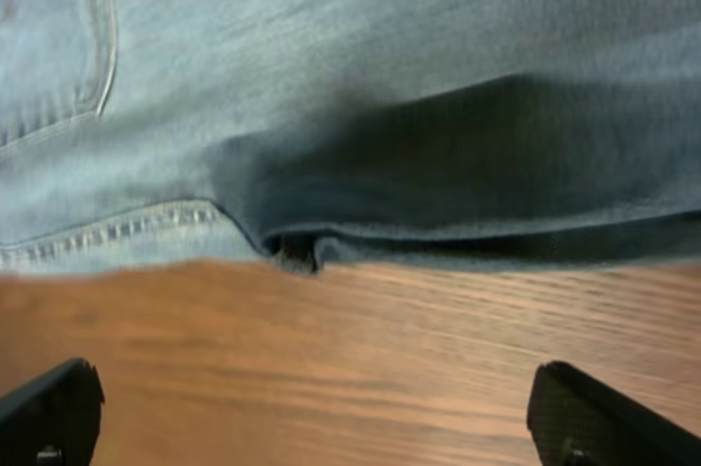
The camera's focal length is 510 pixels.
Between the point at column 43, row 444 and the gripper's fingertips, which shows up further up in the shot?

the gripper's fingertips

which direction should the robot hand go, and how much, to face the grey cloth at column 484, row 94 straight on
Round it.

2 inches to the right, then 2 inches up

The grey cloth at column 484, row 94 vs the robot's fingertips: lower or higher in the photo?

higher

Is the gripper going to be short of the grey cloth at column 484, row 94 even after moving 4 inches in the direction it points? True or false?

false

